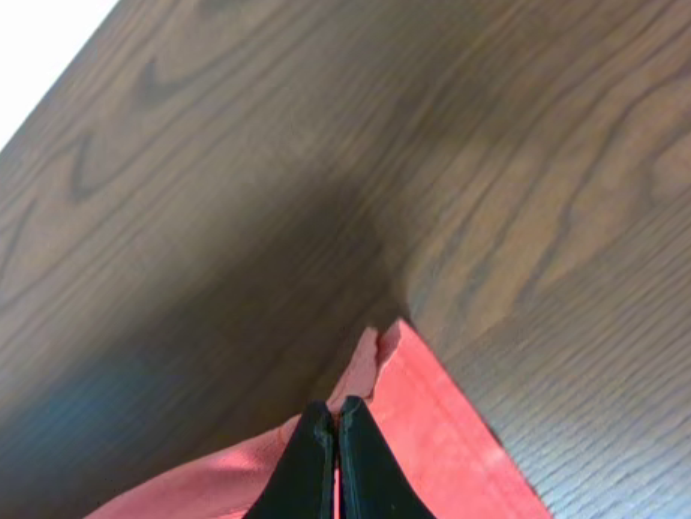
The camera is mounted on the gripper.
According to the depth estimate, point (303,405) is 29 centimeters from the camera.
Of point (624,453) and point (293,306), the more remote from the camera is point (293,306).
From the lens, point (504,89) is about 25 centimeters away.
